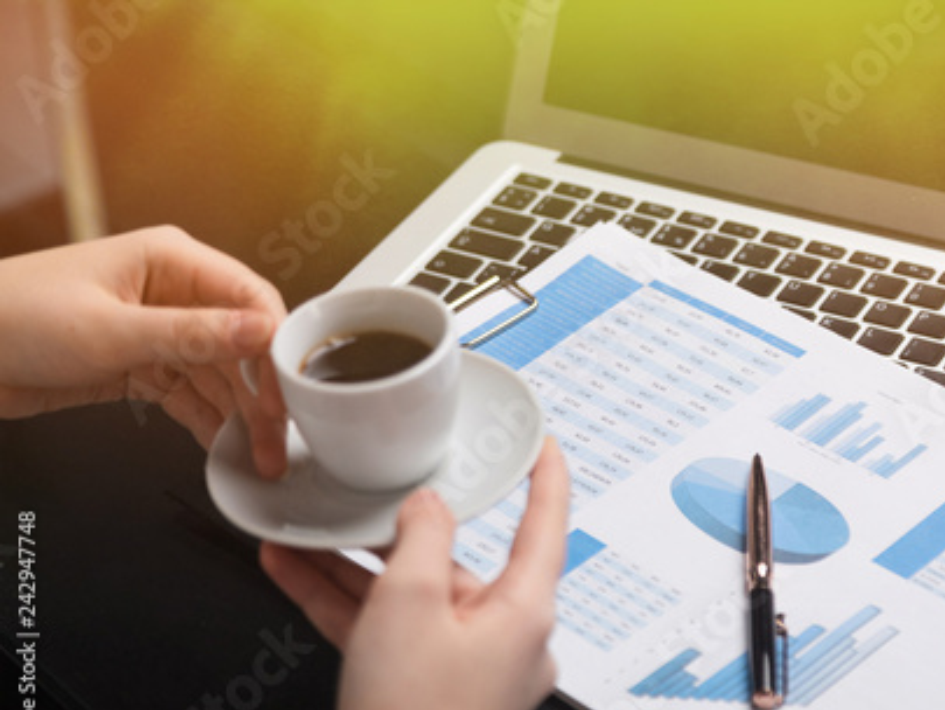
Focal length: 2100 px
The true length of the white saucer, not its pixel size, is 0.117 meters.
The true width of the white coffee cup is 0.069 meters.
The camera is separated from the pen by 0.755 meters.
